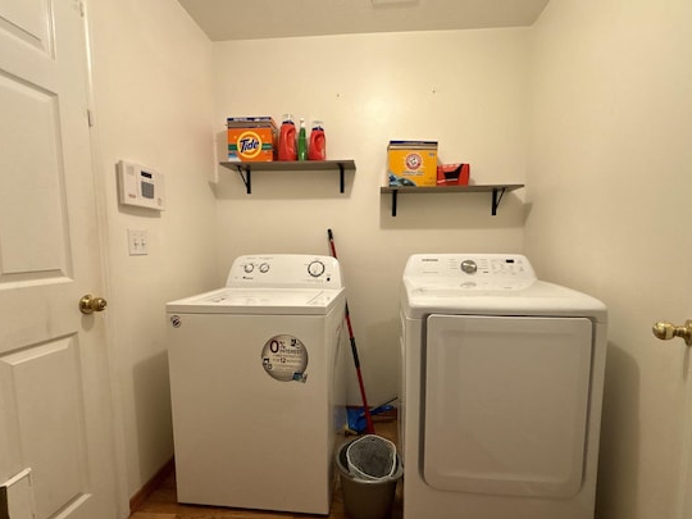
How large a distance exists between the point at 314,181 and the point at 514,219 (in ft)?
4.14

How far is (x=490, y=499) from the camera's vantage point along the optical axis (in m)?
1.19

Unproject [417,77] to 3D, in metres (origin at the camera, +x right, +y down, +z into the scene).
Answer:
(0.43, -1.08, 2.12)

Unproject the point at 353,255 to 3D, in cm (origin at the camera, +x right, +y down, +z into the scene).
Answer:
(5, -2, 221)

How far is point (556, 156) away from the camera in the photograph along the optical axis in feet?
5.65

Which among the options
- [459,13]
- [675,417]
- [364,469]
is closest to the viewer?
[675,417]

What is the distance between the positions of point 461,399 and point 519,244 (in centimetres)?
130

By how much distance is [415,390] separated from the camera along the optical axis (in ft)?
3.94

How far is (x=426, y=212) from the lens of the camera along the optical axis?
2.16 m

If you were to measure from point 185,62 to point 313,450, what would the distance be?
81.1 inches

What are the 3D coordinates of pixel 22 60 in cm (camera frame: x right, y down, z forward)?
(-92, -56, 104)

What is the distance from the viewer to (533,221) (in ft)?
6.52

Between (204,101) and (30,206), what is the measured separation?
1.35m

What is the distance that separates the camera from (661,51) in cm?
108

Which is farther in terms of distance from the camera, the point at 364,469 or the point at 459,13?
the point at 459,13

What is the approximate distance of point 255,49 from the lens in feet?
7.26

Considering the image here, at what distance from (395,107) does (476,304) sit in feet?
4.81

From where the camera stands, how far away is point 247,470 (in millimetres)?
1416

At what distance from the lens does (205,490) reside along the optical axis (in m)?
1.45

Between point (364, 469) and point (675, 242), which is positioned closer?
point (675, 242)

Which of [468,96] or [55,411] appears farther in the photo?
[468,96]

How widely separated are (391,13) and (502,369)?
1.91 meters

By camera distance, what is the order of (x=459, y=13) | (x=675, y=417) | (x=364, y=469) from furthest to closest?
(x=459, y=13) > (x=364, y=469) > (x=675, y=417)
